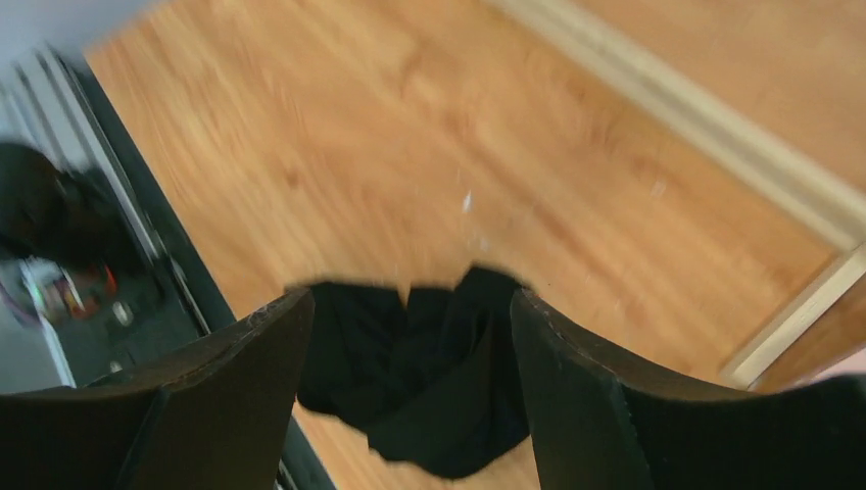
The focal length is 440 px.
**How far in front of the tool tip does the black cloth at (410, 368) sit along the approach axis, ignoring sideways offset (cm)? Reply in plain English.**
Along the gripper's pointing direction, the black cloth at (410, 368) lies ahead of the fingertips by 5.1 cm.

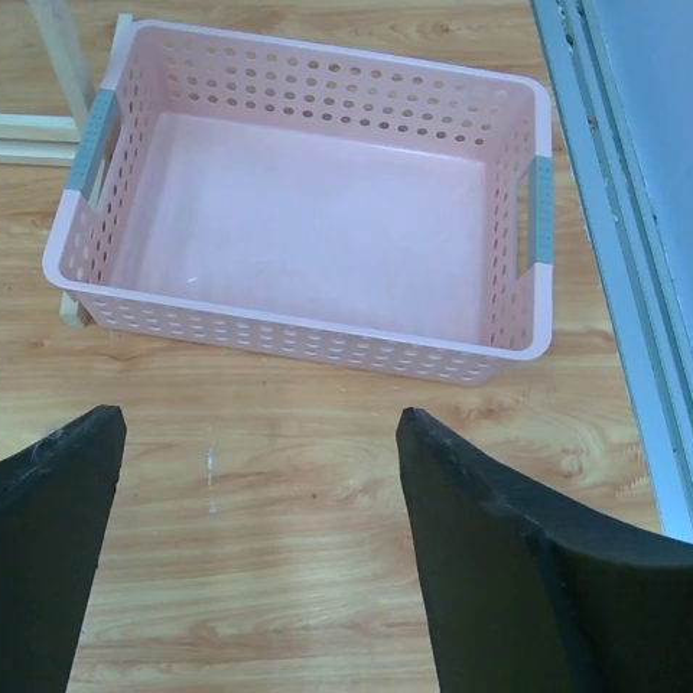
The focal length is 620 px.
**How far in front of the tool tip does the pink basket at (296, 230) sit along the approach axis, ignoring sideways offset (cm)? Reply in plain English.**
Along the gripper's pointing direction, the pink basket at (296, 230) lies ahead of the fingertips by 28.3 cm.

